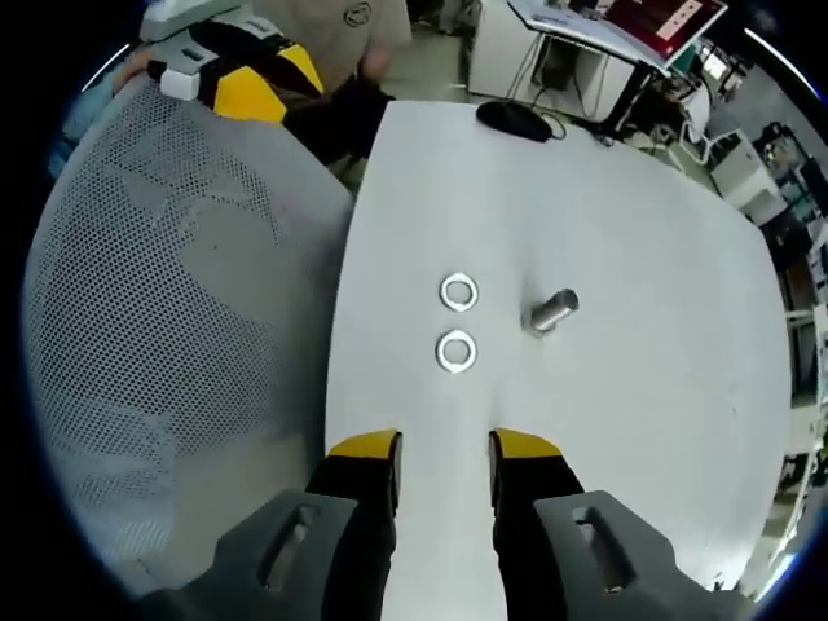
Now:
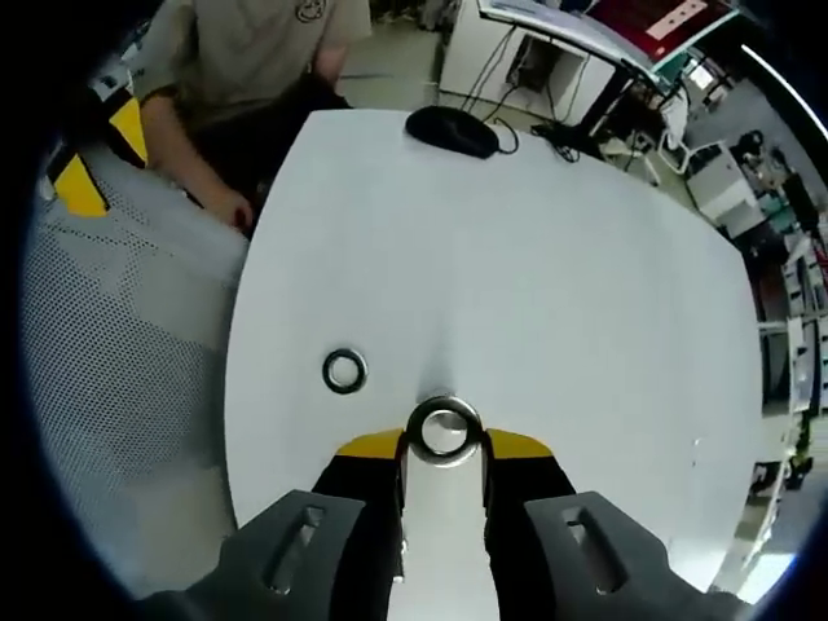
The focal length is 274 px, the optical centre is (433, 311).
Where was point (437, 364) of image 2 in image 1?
[530, 290]
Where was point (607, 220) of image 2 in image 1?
[641, 194]
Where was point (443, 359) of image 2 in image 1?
[533, 287]
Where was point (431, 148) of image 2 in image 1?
[499, 133]
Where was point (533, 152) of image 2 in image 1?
[578, 139]
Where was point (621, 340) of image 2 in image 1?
[663, 287]
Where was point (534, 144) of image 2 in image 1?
[578, 132]
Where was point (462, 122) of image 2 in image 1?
[520, 112]
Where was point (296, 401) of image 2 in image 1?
[409, 323]
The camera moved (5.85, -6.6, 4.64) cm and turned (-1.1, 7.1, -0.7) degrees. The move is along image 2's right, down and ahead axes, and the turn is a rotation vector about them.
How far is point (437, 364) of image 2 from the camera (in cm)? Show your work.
Same point in image 1: (530, 290)
Lens distortion: small
Without the rotation = (530, 290) rotated by (1.1, -7.1, 0.7) degrees = (494, 286)
Disparity in y = 286 − 364 = -78 px
Pixels from centre = 286 − 311 = -25 px
Depth = (focal length × move down − pixels from centre × move ahead) / disparity = (274 × (-6.6) − (-25) × 4.64) / (-78) = (-1808.4 − (-116)) / (-78) = -1692.4 / (-78) = 21.7 cm
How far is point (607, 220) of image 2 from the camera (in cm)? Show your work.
Same point in image 1: (641, 194)
Lens distortion: too large to triangulate
Estimated depth ≈ 29.8 cm
